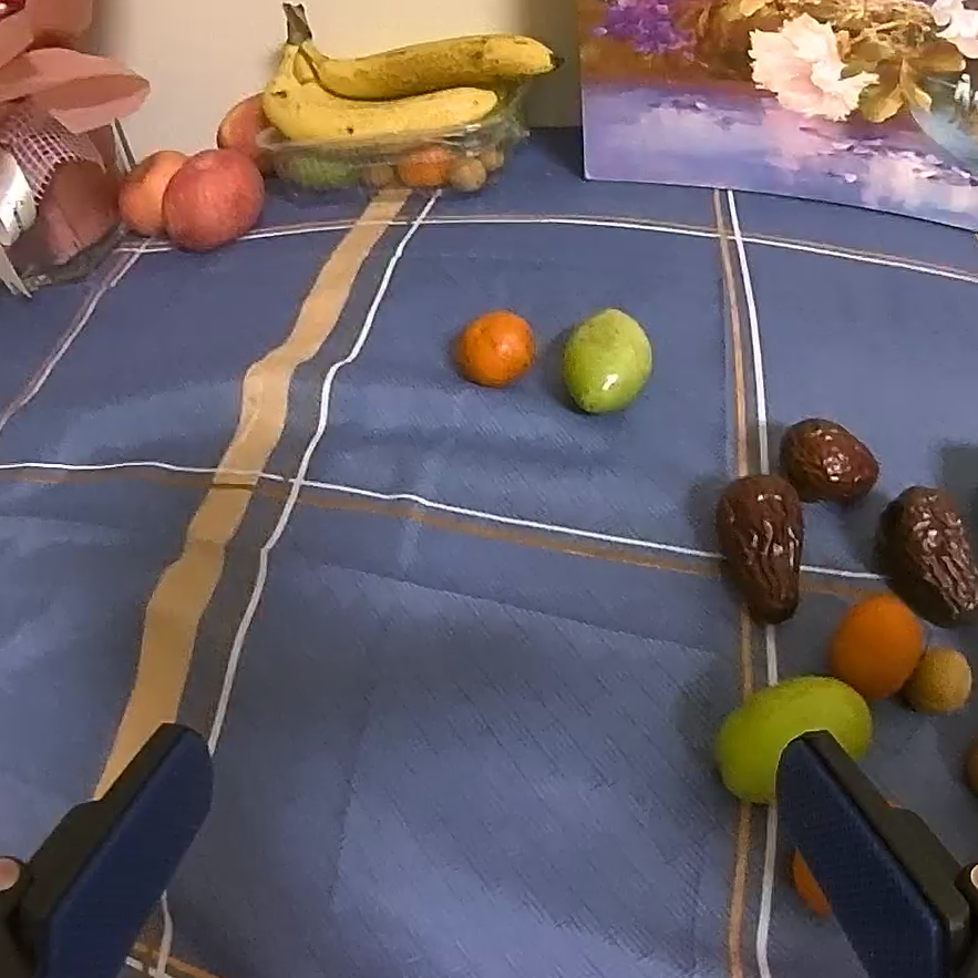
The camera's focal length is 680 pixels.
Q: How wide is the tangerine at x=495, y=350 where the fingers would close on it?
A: 3.7 cm
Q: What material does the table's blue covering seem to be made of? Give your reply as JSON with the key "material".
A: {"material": "fabric"}
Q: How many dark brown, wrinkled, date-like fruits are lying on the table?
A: Three of them
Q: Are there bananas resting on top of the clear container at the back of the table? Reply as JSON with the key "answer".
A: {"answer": "yes"}
